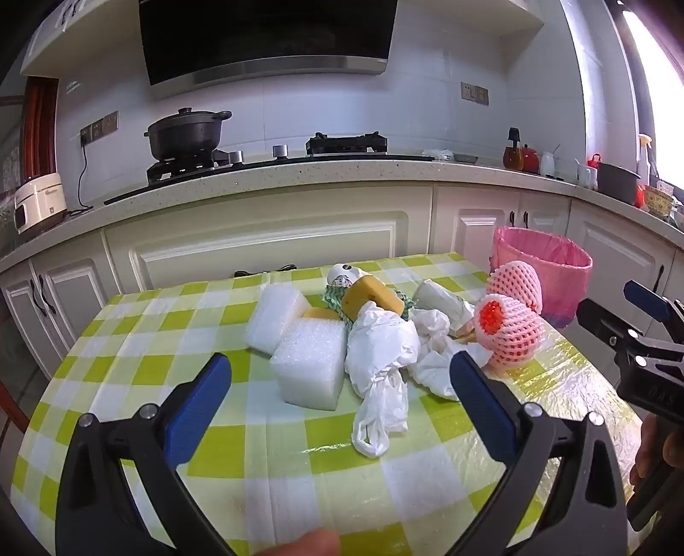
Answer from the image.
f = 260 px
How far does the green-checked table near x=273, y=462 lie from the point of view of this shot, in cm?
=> 17.8 cm
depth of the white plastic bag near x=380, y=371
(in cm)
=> 21.4 cm
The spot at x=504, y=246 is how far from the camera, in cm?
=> 41.6 cm
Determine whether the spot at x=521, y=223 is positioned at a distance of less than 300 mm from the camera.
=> no
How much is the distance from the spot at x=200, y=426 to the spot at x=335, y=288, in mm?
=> 286 mm
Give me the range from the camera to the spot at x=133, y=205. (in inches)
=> 14.8 in
